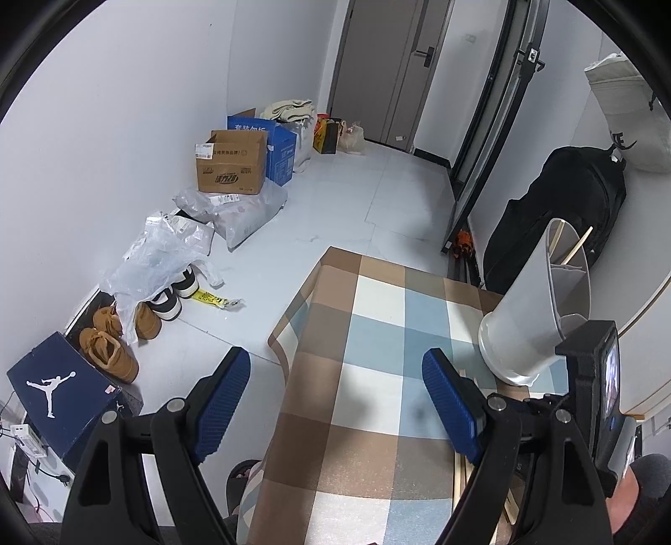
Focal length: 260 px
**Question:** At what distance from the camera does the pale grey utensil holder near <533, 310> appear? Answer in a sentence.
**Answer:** The range from the camera to the pale grey utensil holder near <533, 310> is 19.9 centimetres.

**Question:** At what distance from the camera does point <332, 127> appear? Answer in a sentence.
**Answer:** The range from the camera to point <332, 127> is 157.0 centimetres.

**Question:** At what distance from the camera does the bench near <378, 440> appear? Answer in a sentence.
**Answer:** The range from the camera to the bench near <378, 440> is 19.8 centimetres.

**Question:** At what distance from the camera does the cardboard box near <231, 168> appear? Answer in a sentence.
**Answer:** The range from the camera to the cardboard box near <231, 168> is 85.2 centimetres.

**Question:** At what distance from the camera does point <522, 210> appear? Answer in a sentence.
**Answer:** The range from the camera to point <522, 210> is 49.5 centimetres.

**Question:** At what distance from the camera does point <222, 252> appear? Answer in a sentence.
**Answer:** The range from the camera to point <222, 252> is 89.4 centimetres.

